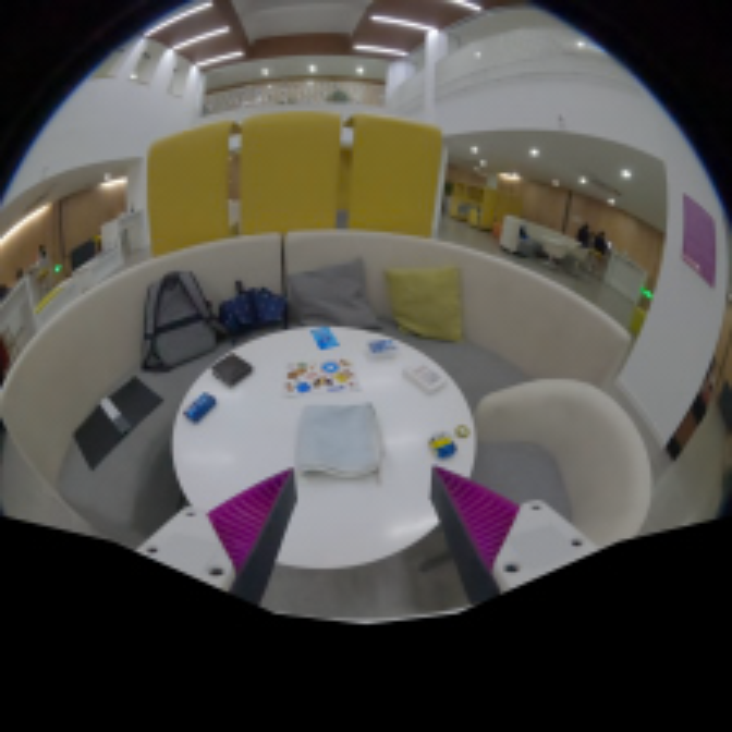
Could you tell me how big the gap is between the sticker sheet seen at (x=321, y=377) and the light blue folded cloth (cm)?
approximately 7.4cm
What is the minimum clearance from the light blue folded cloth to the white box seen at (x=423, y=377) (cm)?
approximately 17.0cm
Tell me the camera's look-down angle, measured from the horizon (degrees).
approximately 39°
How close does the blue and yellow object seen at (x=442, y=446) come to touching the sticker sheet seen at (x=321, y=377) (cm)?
approximately 26.1cm
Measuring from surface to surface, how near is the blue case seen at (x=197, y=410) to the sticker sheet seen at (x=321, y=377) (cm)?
approximately 20.4cm
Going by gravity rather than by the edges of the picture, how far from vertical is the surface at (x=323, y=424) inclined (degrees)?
approximately 87°
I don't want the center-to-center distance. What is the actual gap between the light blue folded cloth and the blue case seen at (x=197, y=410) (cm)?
approximately 25.0cm
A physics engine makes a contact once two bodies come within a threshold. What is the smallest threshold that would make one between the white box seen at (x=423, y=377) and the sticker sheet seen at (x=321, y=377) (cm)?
approximately 14.6cm
